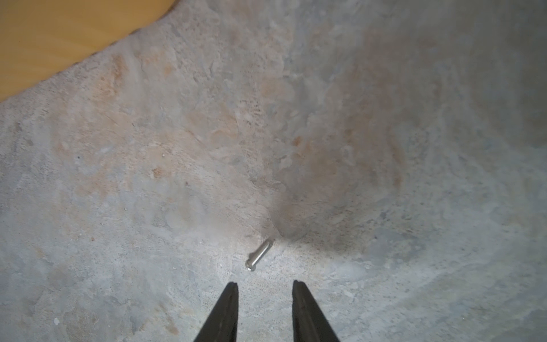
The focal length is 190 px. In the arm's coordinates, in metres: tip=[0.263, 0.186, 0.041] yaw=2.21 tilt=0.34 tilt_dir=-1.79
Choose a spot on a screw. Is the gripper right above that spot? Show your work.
Screw: at (255, 257)
Going straight down, the gripper lands at: (277, 254)
Offset right in the picture: about -0.015 m
Offset up in the picture: about -0.004 m
Picture right, in the arm's axes = (cos(yaw), sin(yaw)) = (cos(2.21), sin(2.21)) = (-0.597, 0.803)
Picture up, in the arm's axes = (-sin(yaw), cos(yaw)) = (-0.803, -0.597)
Move = offset right * picture right + offset up * picture up = -0.015 * (-0.597, 0.803) + (-0.004) * (-0.803, -0.597) = (0.012, -0.010) m
Goal = tip + move = (0.263, 0.186) + (0.012, -0.010) = (0.275, 0.176) m
Distance to move = sqrt(0.012^2 + (-0.010)^2) = 0.016 m
Lined up (within 0.02 m)? 0.016 < 0.02, so yes
